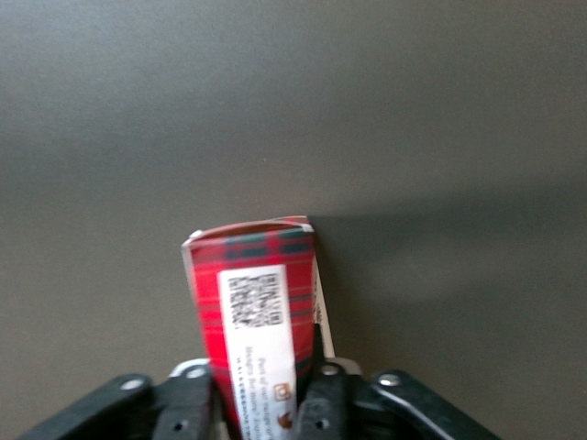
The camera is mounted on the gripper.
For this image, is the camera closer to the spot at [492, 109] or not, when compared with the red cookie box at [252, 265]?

No

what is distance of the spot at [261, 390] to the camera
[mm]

109

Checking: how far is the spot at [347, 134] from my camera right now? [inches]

8.1

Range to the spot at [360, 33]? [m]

0.203

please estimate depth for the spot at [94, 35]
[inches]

8.7

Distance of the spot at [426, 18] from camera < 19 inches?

Yes

